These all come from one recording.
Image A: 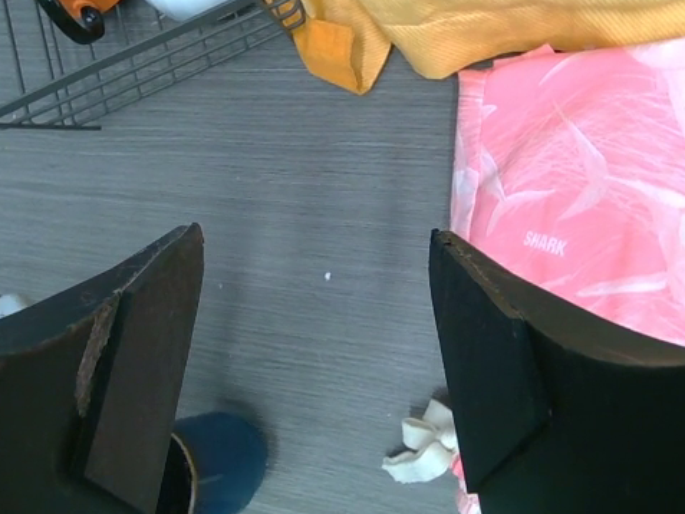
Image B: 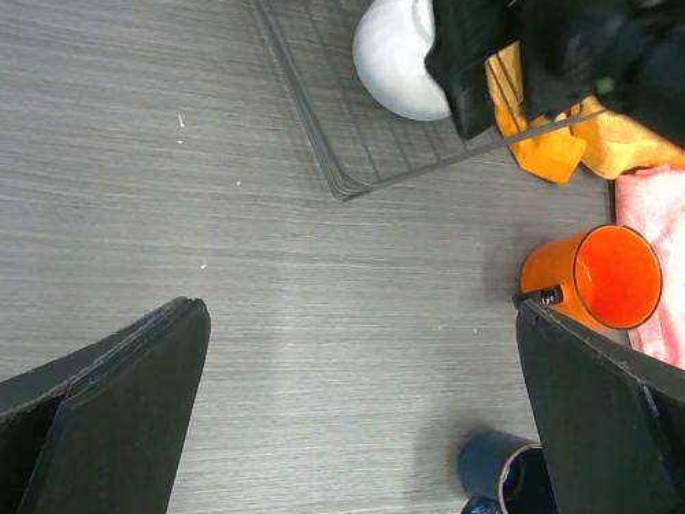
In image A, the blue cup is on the left.
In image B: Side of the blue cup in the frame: right.
